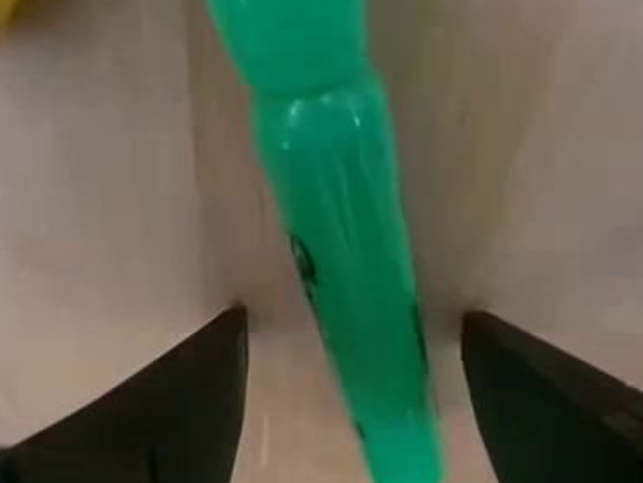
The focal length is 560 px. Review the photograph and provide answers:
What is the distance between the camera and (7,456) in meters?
0.036

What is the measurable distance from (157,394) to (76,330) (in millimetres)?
62

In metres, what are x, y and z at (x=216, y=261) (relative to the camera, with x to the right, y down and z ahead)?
(-0.021, 0.004, 0.110)

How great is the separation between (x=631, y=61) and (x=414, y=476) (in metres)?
0.094

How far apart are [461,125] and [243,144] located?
0.036 metres

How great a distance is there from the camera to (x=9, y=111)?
0.089m

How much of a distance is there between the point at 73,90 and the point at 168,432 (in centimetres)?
5.6

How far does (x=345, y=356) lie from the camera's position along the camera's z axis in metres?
0.102

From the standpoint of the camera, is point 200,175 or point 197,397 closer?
point 197,397

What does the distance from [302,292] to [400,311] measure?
1.01 inches

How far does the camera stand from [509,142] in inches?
3.71

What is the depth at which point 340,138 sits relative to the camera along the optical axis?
0.245 ft

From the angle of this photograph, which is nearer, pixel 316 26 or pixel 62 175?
pixel 316 26

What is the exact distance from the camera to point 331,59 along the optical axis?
0.229 feet

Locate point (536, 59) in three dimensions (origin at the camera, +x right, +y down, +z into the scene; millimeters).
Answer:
(32, -27, 85)

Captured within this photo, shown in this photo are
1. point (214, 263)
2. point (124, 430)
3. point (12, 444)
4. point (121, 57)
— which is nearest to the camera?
point (124, 430)

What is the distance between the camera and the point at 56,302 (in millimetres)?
117

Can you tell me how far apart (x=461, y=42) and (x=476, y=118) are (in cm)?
1.3

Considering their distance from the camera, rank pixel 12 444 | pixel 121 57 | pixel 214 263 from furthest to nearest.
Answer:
pixel 12 444, pixel 214 263, pixel 121 57

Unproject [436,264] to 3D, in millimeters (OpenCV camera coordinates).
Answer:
(23, 5, 111)

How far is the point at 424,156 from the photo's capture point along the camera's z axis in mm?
96

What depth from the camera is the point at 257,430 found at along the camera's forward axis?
0.147 m

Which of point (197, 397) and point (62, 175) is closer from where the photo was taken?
point (197, 397)
